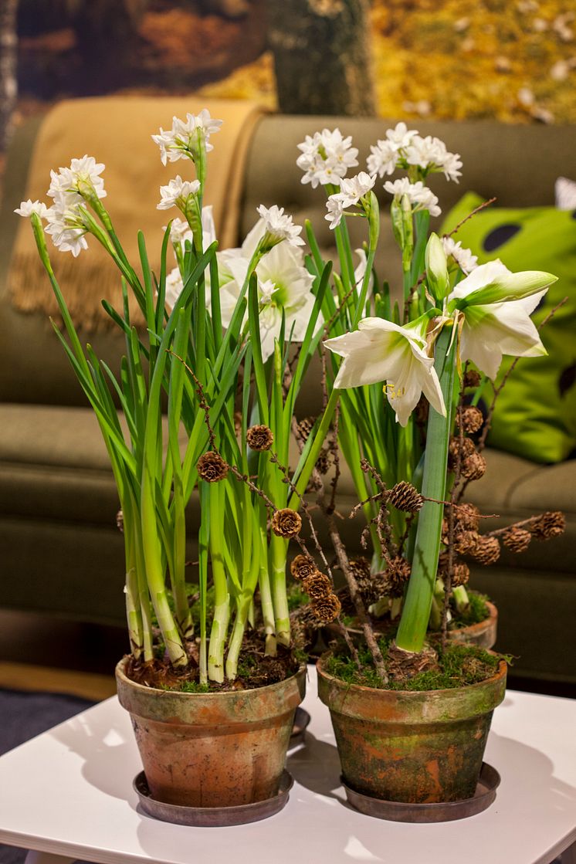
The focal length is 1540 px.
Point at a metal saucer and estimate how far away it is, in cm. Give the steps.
Pixel: (211, 811)
Opposite edges: (143, 808), (284, 806)
Size in the image = sqrt((284 - 143)^2 + (808 - 806)^2) = 141 px
Physical size ≈ 11.5 cm
Distance from the camera = focal length * physical size / size in the image = 1540 * 11.5 / 141 = 125.6 cm
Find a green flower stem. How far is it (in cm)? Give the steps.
Pixel: (430, 509)
Opposite edges: (412, 650), (451, 328)
Size in the image = sqrt((451 - 412)^2 + (650 - 328)^2) = 324 px
Physical size ≈ 26.0 cm
Distance from the camera = focal length * physical size / size in the image = 1540 * 26.0 / 324 = 123.6 cm
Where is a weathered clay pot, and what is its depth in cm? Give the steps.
Pixel: (212, 740)
Opposite edges: (137, 740), (289, 741)
Size in the image = sqrt((289 - 137)^2 + (741 - 740)^2) = 152 px
Physical size ≈ 12.2 cm
Distance from the camera = focal length * physical size / size in the image = 1540 * 12.2 / 152 = 123.6 cm
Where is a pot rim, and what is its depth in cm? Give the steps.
Pixel: (204, 696)
Opposite edges: (116, 678), (301, 676)
Size in the image = sqrt((301 - 116)^2 + (678 - 676)^2) = 185 px
Physical size ≈ 15.1 cm
Distance from the camera = focal length * physical size / size in the image = 1540 * 15.1 / 185 = 125.7 cm
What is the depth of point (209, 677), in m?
1.257
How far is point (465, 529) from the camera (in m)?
1.316
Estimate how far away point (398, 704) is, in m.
1.215
